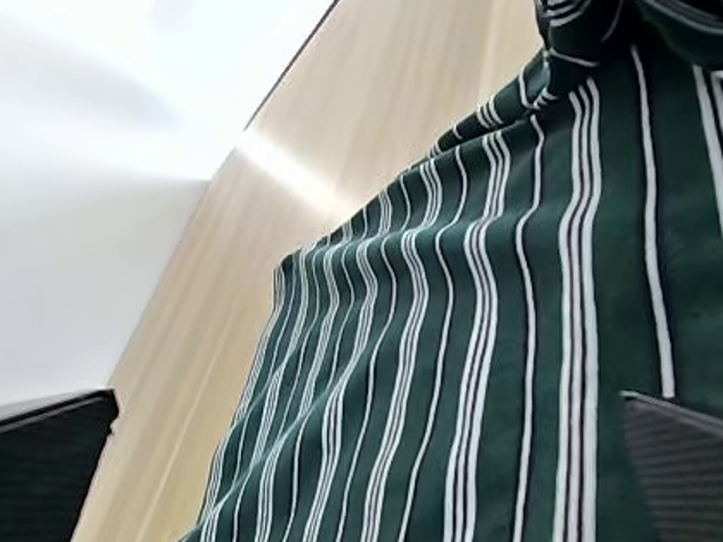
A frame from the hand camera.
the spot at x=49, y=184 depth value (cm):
74.1
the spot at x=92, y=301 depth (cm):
73.2
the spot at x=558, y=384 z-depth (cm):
12.7
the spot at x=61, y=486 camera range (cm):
7.3
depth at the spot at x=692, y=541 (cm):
6.6
